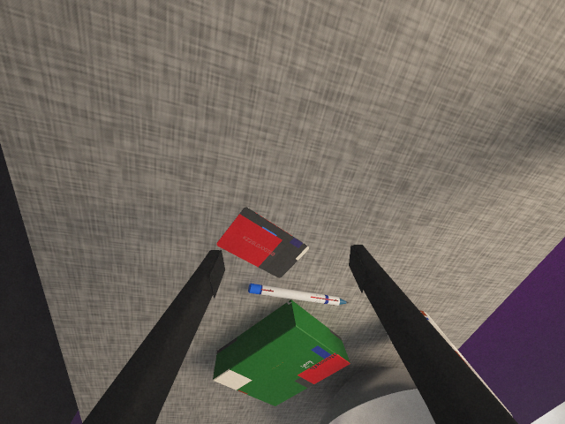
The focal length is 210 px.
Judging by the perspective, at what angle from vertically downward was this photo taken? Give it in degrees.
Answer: 27°
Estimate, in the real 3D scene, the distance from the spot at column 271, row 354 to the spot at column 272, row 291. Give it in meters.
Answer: 0.08 m
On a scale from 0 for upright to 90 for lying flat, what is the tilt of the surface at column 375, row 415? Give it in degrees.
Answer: 54°
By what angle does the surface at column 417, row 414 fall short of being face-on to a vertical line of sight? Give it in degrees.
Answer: 42°
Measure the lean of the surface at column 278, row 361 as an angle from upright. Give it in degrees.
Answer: 90°
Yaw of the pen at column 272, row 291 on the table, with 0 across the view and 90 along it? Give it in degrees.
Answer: 18°
